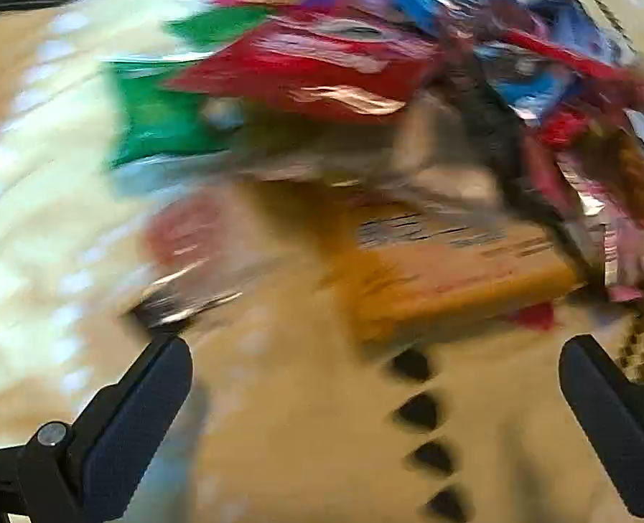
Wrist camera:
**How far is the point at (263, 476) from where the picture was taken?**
The camera is 125 millimeters from the point at (263, 476).

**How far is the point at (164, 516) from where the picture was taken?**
The camera is 111 millimeters from the point at (164, 516).

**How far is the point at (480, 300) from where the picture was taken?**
The camera is 150 millimeters from the point at (480, 300).

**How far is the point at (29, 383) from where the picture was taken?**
The camera is 119 millimeters from the point at (29, 383).

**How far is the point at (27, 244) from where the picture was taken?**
The camera is 140 millimeters from the point at (27, 244).

